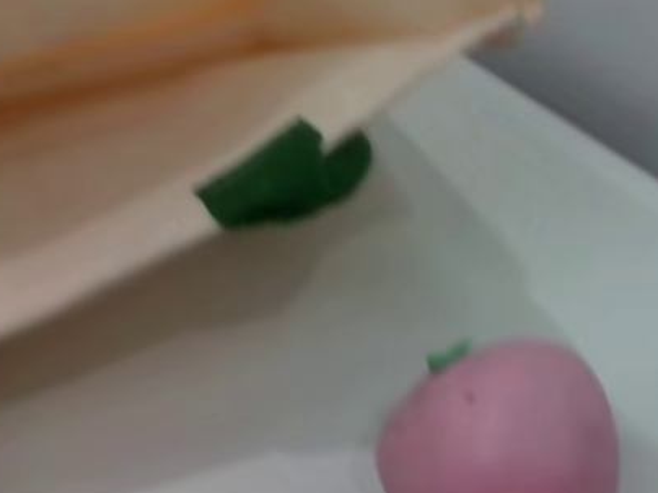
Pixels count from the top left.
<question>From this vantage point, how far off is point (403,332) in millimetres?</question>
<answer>Close to 338 millimeters.</answer>
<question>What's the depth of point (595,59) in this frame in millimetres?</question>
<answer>Depth: 477 millimeters.</answer>
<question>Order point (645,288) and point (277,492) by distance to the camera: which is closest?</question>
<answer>Point (277,492) is in front.</answer>
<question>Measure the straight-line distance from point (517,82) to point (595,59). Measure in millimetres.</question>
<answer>Around 63 millimeters.</answer>
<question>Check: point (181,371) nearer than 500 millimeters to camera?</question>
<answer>Yes.</answer>
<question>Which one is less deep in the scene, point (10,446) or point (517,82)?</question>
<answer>That's point (10,446).</answer>
